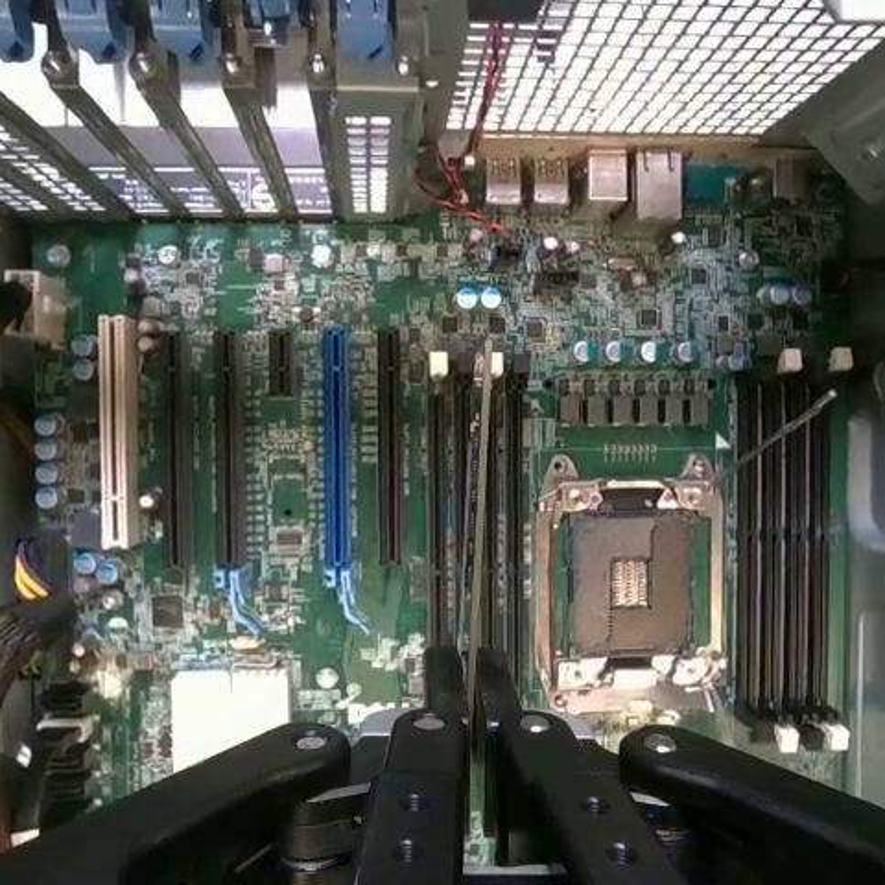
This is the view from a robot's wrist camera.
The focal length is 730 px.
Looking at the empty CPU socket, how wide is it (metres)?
0.074 m
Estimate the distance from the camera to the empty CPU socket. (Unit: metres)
0.288 m
